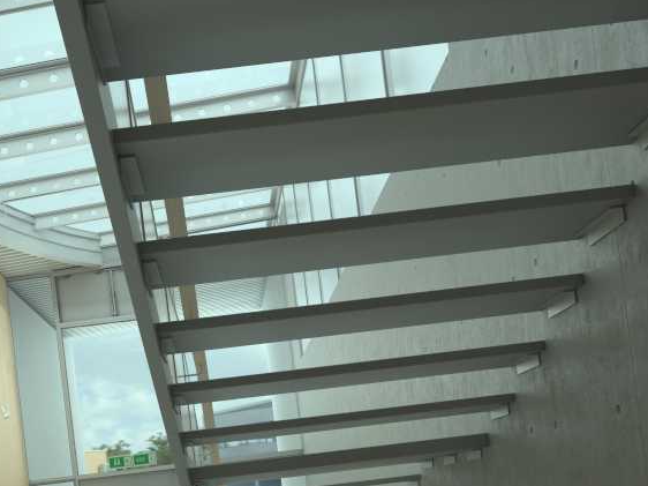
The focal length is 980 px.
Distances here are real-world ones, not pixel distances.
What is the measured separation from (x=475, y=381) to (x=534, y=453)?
0.91 meters

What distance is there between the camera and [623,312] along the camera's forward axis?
10.8ft

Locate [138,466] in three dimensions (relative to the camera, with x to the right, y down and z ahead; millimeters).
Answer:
(-3117, 3701, 16117)

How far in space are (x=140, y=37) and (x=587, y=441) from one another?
2192mm

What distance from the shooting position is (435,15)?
8.42 feet

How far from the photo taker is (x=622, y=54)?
327cm

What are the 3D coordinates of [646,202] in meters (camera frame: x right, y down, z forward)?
(0.95, -0.10, 3.12)

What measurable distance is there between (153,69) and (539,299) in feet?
6.04

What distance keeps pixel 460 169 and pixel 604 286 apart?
1831 mm

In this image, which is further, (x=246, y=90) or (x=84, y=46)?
(x=246, y=90)

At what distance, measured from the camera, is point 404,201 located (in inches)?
260

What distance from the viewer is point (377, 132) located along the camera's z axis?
2.79 metres

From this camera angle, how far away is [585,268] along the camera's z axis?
11.8 feet

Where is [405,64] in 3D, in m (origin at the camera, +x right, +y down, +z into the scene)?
(0.47, -1.03, 6.46)

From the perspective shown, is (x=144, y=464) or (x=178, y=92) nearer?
(x=178, y=92)

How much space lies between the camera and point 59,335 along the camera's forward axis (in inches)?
651

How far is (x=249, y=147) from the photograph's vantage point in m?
2.75

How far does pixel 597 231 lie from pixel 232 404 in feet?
44.5

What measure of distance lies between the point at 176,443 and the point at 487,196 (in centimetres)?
182

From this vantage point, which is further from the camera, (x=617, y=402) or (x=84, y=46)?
(x=617, y=402)

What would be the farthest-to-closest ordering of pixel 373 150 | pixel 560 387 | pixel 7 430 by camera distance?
1. pixel 7 430
2. pixel 560 387
3. pixel 373 150

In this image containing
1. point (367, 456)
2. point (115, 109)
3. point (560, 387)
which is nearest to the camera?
point (115, 109)

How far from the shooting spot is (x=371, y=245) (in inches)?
130
